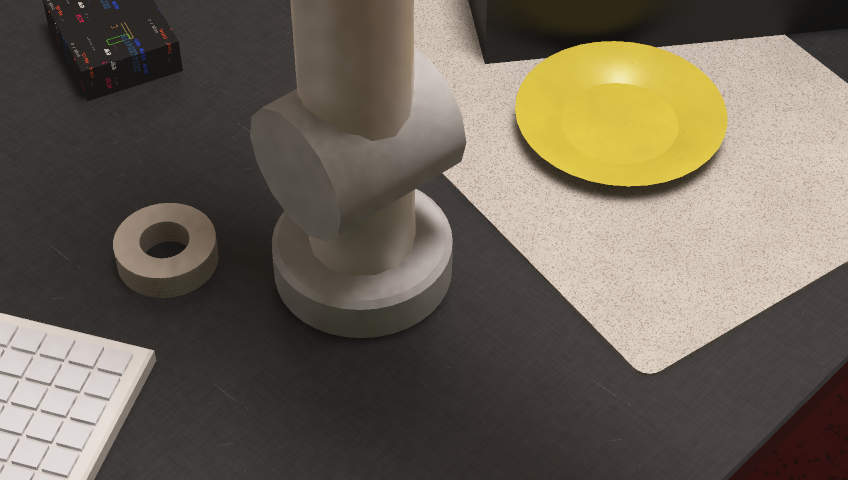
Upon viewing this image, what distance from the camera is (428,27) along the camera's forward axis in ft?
3.977

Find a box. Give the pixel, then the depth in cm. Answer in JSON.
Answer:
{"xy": [113, 43], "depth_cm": 115.9}

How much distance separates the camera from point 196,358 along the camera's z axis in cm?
100.5

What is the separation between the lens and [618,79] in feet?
3.823

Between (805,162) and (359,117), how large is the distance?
1.192 ft

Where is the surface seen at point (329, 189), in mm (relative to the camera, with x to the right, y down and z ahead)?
(-53, -28, 914)

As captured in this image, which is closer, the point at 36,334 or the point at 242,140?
the point at 36,334

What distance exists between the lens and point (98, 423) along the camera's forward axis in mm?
955

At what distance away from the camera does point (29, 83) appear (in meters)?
1.174

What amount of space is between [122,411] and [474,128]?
1.079 feet

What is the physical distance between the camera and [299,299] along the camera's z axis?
3.299 feet

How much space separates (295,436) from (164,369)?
0.097 metres

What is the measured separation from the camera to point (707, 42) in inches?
47.27

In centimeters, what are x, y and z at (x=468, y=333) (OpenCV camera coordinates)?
(2.8, 5.8, 101.8)

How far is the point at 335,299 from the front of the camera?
3.255ft

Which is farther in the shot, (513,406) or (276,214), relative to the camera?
(276,214)

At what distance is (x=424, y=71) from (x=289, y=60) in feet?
0.880

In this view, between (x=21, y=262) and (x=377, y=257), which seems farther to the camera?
(x=21, y=262)
